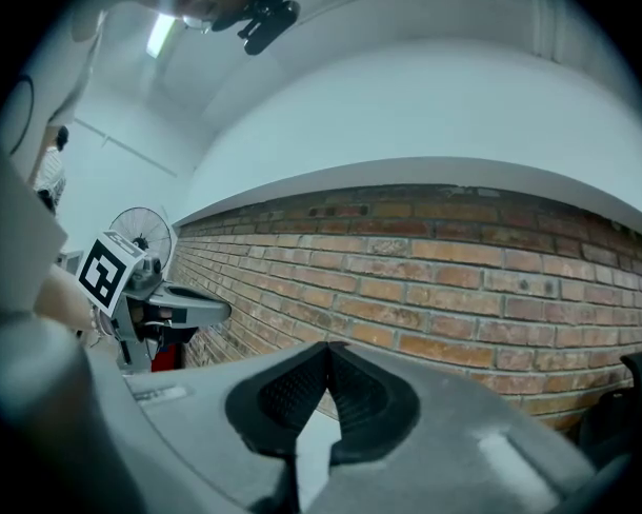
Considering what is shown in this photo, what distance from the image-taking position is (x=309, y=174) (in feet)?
1.486

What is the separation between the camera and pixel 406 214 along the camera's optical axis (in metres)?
0.405

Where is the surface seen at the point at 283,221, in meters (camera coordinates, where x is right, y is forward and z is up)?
(-0.158, 0.656, 0.149)

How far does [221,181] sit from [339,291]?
99.2cm

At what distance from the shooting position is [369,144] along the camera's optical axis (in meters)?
0.361

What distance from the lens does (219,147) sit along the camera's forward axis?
136.3 cm

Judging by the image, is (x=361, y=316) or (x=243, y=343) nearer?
(x=361, y=316)

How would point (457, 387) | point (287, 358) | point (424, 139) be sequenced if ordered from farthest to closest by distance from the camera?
point (424, 139), point (287, 358), point (457, 387)

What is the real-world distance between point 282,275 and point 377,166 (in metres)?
0.460

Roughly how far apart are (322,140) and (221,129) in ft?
8.395

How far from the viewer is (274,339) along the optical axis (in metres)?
0.506

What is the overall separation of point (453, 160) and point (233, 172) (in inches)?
40.03

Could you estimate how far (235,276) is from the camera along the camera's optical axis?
728 millimetres

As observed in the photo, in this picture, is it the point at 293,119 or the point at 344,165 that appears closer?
the point at 344,165

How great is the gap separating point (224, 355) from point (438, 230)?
0.976 metres

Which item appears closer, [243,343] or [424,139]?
[424,139]

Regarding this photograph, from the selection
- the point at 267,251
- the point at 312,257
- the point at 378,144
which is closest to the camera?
the point at 378,144

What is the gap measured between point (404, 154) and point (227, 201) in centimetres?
83.7

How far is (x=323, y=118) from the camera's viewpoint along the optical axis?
1.704 ft

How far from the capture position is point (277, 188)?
0.567 m

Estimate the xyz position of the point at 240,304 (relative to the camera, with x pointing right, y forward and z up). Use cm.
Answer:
(-35.9, 64.9, -21.0)

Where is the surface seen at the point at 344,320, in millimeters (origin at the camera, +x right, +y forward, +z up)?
(63, 408, -174)

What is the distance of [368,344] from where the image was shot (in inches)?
14.07
